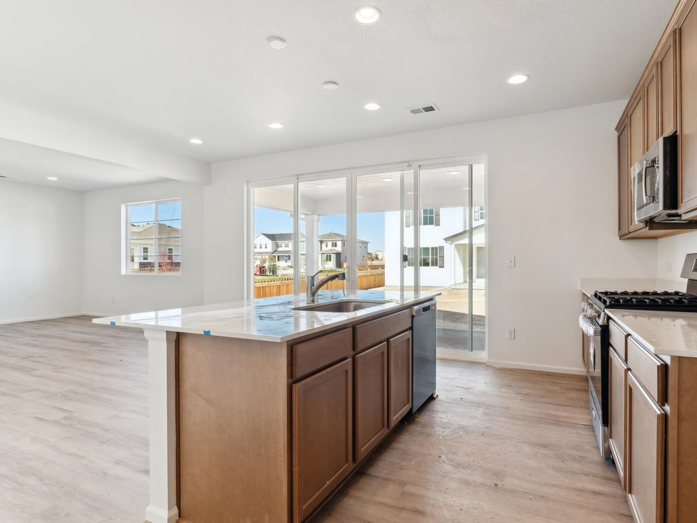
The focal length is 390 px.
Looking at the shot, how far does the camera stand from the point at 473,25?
259 centimetres

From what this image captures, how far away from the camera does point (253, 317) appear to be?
200 cm

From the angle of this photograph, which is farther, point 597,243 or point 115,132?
point 115,132

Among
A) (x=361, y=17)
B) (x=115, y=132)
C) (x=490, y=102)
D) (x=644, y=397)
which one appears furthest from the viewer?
(x=115, y=132)

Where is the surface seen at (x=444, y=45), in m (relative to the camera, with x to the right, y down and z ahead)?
(0.69, -1.56, 2.82)

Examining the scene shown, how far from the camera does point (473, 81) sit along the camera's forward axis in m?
3.38

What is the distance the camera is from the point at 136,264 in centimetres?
796

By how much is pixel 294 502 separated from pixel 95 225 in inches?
339

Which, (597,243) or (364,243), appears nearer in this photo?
(597,243)

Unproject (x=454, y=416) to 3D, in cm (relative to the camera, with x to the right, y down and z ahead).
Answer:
(80, 117, 294)

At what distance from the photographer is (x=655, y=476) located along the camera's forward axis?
51.2 inches

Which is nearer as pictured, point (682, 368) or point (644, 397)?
point (682, 368)

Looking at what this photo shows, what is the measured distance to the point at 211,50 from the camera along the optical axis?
115 inches

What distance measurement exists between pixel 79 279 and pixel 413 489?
349 inches

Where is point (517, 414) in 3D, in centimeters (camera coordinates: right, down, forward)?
(128, 116, 295)

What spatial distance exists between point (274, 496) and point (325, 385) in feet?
1.56

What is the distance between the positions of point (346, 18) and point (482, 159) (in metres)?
2.49

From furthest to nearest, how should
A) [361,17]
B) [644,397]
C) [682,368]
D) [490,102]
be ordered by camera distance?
[490,102]
[361,17]
[644,397]
[682,368]

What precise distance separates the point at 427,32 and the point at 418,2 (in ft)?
1.04

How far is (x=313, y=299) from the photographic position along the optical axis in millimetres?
2721

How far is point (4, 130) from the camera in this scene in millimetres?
3909

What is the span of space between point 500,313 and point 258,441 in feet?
11.0

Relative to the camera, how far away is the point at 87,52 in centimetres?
297
